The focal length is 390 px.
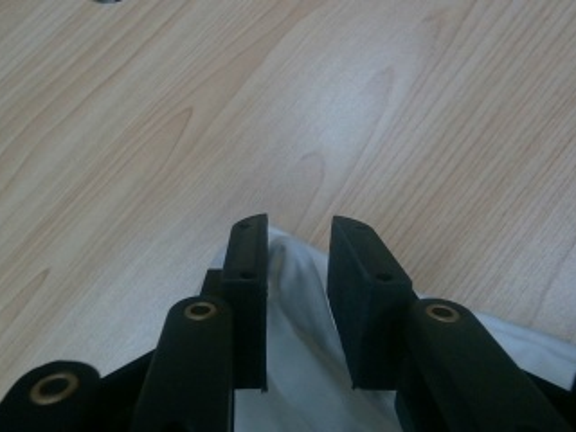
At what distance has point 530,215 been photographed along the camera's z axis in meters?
0.150

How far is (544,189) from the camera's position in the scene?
0.498 feet

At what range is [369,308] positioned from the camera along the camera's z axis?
0.246ft

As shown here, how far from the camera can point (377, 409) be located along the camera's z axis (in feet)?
0.360

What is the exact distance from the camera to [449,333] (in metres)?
0.064

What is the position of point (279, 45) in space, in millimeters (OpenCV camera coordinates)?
(-4, -82, 187)

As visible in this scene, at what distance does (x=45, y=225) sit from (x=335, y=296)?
0.147m

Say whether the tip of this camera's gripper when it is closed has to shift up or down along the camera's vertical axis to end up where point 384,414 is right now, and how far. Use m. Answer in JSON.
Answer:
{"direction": "down", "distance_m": 0.047}

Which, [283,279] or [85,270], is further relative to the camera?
[85,270]

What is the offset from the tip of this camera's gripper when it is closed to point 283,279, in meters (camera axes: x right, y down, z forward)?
(-0.003, 0.016, 0.030)

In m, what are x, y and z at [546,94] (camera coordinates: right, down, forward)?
(0.103, -0.049, 0.163)

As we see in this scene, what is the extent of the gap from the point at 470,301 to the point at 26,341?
0.589ft

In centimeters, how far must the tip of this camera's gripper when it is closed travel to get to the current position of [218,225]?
5.9

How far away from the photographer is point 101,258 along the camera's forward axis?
0.545 ft

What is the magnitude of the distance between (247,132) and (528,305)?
12.7 centimetres

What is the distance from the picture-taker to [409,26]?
0.181 m

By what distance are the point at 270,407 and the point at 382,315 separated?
63 millimetres

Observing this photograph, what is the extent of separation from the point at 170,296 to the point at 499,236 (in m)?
0.129

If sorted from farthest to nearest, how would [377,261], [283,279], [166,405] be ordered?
[283,279]
[377,261]
[166,405]

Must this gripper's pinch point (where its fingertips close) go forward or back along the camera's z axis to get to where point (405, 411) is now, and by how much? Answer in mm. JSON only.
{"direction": "back", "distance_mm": 43}

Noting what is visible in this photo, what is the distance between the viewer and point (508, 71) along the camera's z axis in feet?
0.551

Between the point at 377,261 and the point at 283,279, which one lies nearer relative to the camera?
the point at 377,261

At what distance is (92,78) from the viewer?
0.645 feet

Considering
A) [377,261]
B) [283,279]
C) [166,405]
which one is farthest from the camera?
[283,279]

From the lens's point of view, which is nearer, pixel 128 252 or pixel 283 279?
pixel 283 279

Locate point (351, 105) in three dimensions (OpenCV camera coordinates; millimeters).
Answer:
(27, -48, 173)
